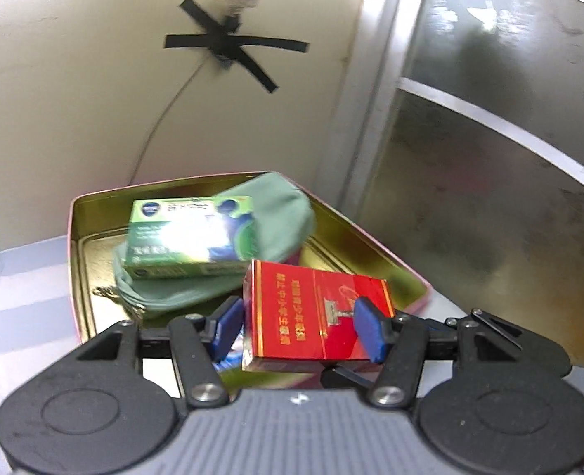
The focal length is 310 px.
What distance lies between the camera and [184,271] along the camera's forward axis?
0.878 ft

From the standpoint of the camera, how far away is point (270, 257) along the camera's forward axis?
0.997 ft

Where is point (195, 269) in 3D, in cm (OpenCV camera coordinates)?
(-8.7, 2.9, 26.8)

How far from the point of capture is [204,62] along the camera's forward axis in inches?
13.94

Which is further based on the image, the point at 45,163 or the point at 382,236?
the point at 382,236

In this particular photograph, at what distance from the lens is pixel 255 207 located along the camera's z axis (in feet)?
1.113

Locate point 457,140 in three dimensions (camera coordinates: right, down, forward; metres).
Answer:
(0.277, -0.162, 0.443)

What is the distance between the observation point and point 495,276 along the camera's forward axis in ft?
1.439

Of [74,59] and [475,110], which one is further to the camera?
[475,110]

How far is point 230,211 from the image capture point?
300mm

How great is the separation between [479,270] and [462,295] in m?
0.061

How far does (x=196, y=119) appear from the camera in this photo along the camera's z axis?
0.398 m

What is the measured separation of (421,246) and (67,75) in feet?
2.055

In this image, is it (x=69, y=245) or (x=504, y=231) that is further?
(x=504, y=231)

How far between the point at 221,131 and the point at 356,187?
12.14 inches

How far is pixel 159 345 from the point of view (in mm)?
92

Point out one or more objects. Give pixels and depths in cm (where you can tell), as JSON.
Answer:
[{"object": "gold-lined tin", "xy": [78, 231]}, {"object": "green box", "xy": [190, 239], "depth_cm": 27.3}]

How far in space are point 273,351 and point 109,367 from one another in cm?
7.3
